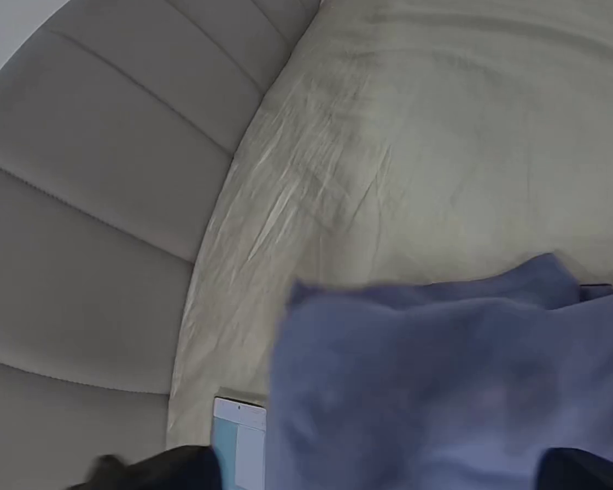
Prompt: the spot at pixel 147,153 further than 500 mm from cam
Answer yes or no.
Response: No

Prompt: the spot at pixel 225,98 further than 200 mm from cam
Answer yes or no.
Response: Yes

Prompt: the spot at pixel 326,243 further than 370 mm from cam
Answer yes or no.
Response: No

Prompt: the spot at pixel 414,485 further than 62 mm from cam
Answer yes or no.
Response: Yes

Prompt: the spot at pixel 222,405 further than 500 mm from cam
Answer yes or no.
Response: No

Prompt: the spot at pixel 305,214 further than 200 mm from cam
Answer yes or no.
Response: Yes

